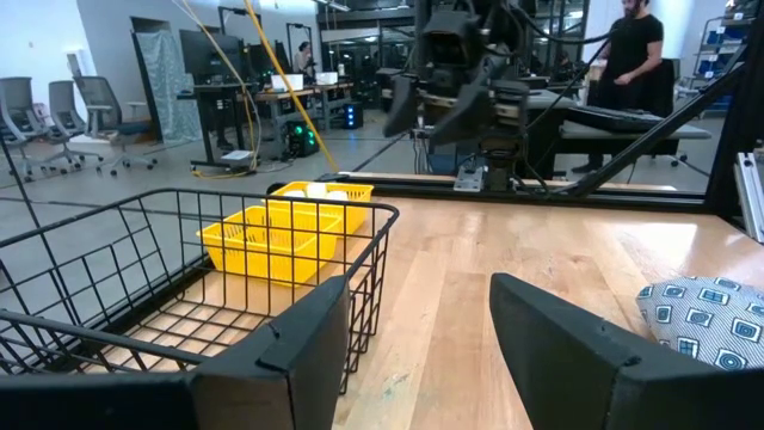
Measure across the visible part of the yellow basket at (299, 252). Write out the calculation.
True size ≈ 17.4 cm
Edge pixels: (197, 234), (333, 252)
Size in the image = sqrt((333 - 197)^2 + (252 - 234)^2) = 137 px
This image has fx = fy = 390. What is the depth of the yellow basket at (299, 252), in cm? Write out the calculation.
Depth = focal length * true size / size in the image = 390 * 17.4 / 137 = 49.5 cm
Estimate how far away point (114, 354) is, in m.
0.366
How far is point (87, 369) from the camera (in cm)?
34.8
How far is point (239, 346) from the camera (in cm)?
6.5
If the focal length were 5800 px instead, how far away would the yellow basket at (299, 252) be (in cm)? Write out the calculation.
Depth = focal length * true size / size in the image = 5800 * 17.4 / 137 = 736.6 cm
